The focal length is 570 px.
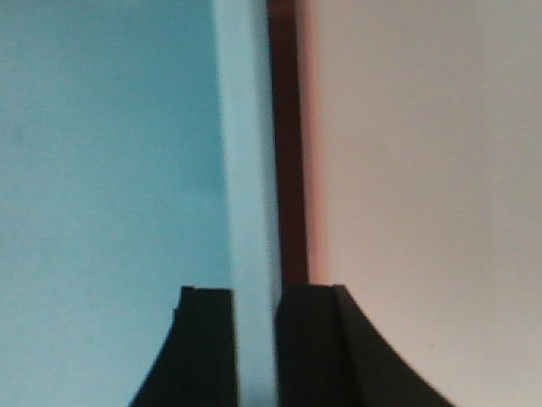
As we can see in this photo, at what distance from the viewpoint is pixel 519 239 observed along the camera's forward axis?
0.700 ft

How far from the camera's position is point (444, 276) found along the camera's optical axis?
220mm

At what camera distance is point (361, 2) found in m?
0.221

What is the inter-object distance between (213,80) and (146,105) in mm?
33

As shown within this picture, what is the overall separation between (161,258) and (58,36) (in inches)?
3.25

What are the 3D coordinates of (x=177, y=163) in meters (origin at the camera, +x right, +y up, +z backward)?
(-0.033, 0.014, -0.201)

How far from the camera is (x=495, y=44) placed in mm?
212

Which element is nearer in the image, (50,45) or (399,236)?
(50,45)

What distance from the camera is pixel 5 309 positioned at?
0.652 ft

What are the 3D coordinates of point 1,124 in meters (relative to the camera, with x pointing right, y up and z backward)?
(-0.090, 0.026, -0.190)

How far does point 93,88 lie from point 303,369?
0.128 metres

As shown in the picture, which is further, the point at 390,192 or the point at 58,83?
the point at 390,192

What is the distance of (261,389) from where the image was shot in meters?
0.094

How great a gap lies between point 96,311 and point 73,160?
0.053 m

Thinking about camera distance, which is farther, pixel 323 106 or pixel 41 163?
pixel 323 106

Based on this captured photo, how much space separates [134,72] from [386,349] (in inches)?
5.17

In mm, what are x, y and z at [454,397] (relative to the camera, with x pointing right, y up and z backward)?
(70, -74, -224)

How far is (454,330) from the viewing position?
22.1 centimetres

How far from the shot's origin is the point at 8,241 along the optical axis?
192mm

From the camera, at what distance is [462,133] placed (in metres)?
0.215

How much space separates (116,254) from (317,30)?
0.381 feet
